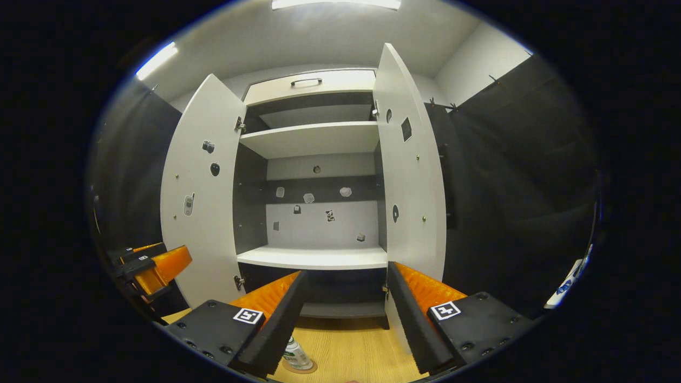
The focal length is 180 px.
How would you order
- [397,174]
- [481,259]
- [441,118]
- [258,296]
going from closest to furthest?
[258,296], [397,174], [481,259], [441,118]

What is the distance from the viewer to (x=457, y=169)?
93.3cm

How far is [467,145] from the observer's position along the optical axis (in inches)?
36.20

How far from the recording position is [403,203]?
0.330m

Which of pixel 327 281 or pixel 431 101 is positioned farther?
pixel 431 101

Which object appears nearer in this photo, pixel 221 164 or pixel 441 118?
pixel 221 164

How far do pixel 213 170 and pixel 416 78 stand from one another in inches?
91.56

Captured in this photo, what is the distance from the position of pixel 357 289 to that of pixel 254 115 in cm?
95.6

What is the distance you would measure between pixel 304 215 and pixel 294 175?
0.226 meters

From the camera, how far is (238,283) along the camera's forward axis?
442 millimetres

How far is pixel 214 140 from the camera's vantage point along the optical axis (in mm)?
367

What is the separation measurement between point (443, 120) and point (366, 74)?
82.5 cm

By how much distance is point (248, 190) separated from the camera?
1.993ft

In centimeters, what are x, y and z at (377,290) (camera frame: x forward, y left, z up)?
(64.6, -16.3, -49.9)

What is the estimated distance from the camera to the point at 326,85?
0.495 m

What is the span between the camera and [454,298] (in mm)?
70

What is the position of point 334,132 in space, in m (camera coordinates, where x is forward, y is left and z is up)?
(0.542, 0.021, 0.219)
